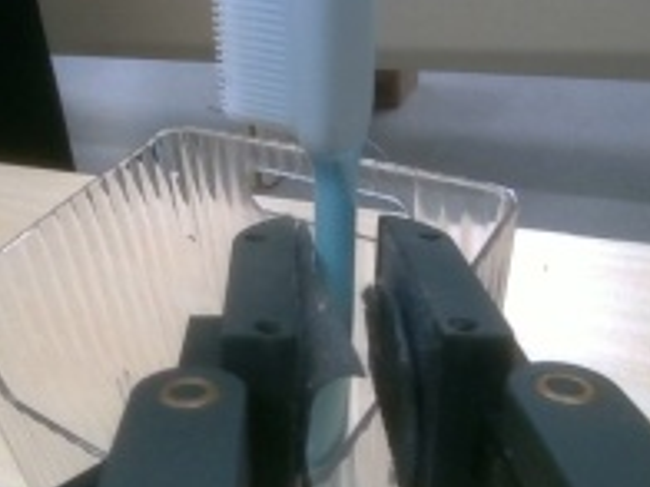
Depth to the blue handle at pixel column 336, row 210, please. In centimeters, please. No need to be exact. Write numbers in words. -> Ten centimetres.
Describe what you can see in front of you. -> A light blue comb or brush with a blue handle stands upright between my two dark gripper fingers. Behind and around it is a clear, ribbed plastic container on a pale wooden surface. Further back there is a grey area, with something dark at the upper left.
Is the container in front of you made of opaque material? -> No, it's see-through.
